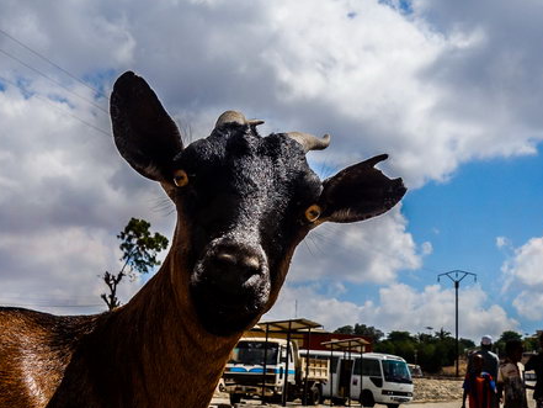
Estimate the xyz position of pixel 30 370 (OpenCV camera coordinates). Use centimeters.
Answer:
(-106, 74, 301)

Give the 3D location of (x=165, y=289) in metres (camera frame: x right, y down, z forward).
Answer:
(-0.48, 0.39, 3.08)

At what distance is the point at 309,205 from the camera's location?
3.16 meters

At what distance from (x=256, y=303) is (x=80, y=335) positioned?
48.9 inches

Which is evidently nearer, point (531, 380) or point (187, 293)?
point (187, 293)

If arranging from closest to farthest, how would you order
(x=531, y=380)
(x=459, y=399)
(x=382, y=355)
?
(x=382, y=355), (x=459, y=399), (x=531, y=380)

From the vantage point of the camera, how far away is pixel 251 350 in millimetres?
27662

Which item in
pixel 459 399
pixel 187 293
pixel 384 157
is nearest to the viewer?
pixel 187 293

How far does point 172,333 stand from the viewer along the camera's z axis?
2925 millimetres

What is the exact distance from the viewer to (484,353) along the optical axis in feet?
42.3

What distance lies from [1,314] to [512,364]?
33.1 ft

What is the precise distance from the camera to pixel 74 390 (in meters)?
2.94

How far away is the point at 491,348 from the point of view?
13.2 metres

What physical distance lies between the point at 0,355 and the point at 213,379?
0.96m

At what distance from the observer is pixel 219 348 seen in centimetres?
287

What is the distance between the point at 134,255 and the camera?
4251cm

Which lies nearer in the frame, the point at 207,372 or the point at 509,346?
the point at 207,372

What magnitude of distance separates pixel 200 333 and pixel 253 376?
24512 mm

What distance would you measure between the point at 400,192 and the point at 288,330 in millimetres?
20485

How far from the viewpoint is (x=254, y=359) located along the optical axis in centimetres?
2745

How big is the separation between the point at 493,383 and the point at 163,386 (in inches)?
442

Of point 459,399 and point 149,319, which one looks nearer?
point 149,319

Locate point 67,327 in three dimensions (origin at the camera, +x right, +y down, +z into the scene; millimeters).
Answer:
(-1043, 637, 3484)
